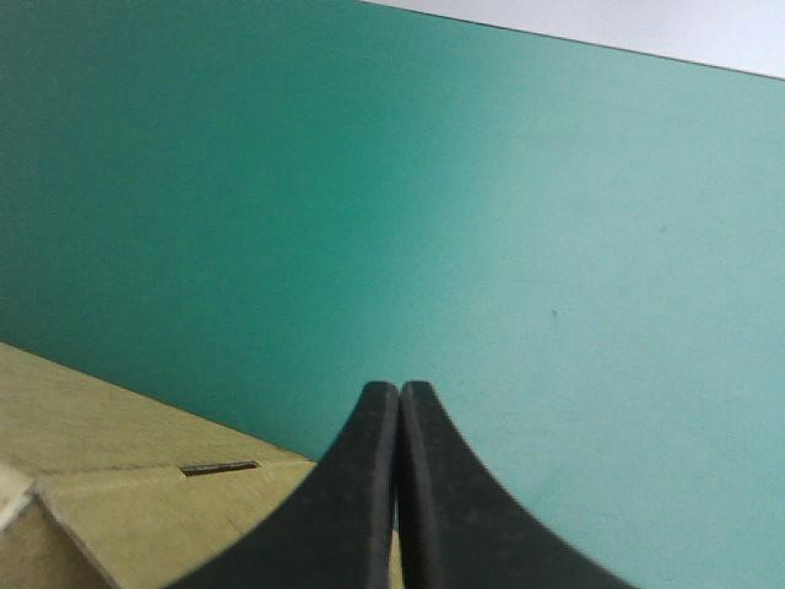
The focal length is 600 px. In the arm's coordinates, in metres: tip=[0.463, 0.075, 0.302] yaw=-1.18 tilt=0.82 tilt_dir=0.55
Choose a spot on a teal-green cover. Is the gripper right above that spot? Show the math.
Teal-green cover: pixel (274, 205)
Where the gripper would land: (457, 507)
Gap right in the image ≈ -0.123 m
Gap up in the image ≈ 0.197 m
Image right, in the arm's axes = (cos(yaw), sin(yaw)) = (cos(-1.18), sin(-1.18)) = (0.381, -0.925)
Image up, in the arm's axes = (-sin(yaw), cos(yaw)) = (0.925, 0.381)
Move = gap right * image right + gap up * image up = -0.123 * (0.381, -0.925) + 0.197 * (0.925, 0.381) = (0.135, 0.189) m
New position = tip + move = (0.463, 0.075) + (0.135, 0.189) = (0.598, 0.264) m
Distance to move = sqrt(0.135^2 + 0.189^2) = 0.232 m
Lined up (within 0.02 m)? 0.232 >= 0.02, so no
